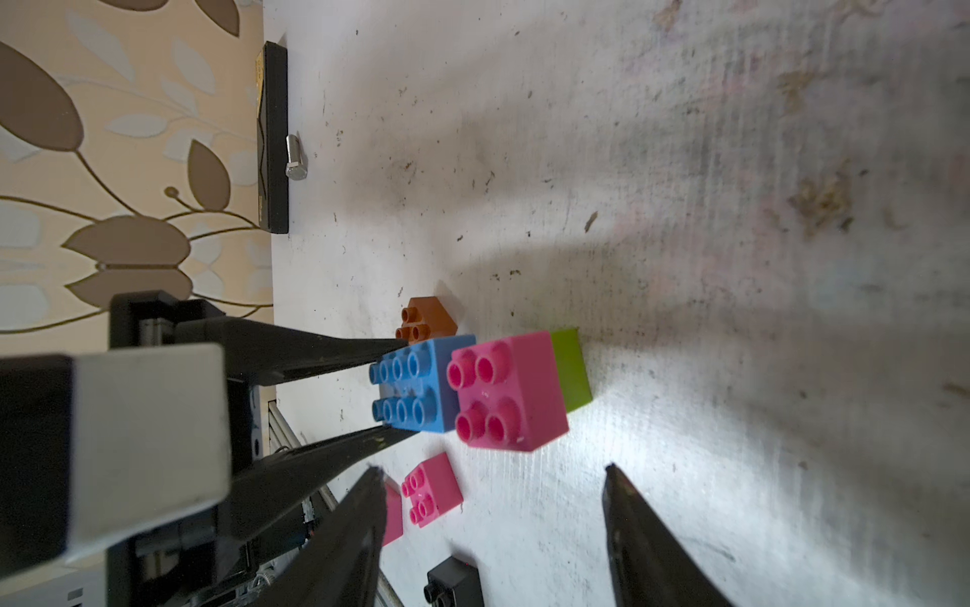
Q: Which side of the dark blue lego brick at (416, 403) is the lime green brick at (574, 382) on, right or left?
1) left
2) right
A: 2) right
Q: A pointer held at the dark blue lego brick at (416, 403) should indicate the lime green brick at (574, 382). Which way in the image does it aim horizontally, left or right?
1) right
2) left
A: 1) right
